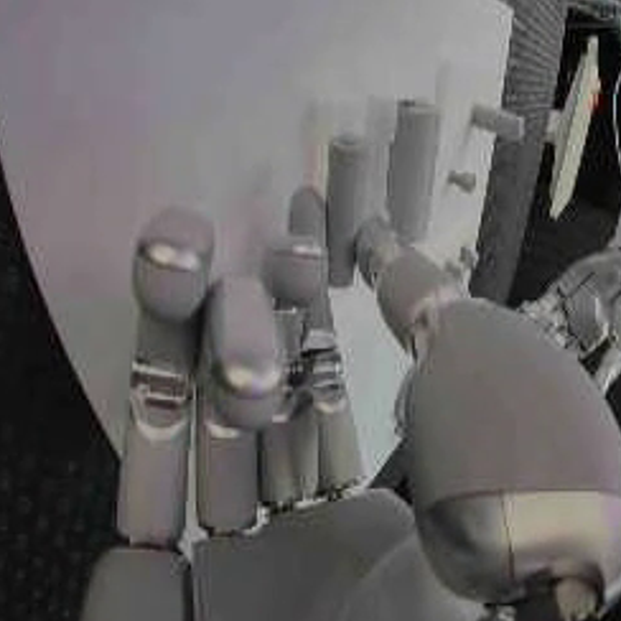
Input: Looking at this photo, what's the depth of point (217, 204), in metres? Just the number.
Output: 0.119
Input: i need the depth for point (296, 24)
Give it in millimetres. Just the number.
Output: 111
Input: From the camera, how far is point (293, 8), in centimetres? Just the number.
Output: 10.8
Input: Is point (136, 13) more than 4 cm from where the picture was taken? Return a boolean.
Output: True
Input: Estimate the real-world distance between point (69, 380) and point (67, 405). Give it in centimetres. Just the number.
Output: 0.8
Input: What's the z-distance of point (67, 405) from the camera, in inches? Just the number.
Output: 4.1
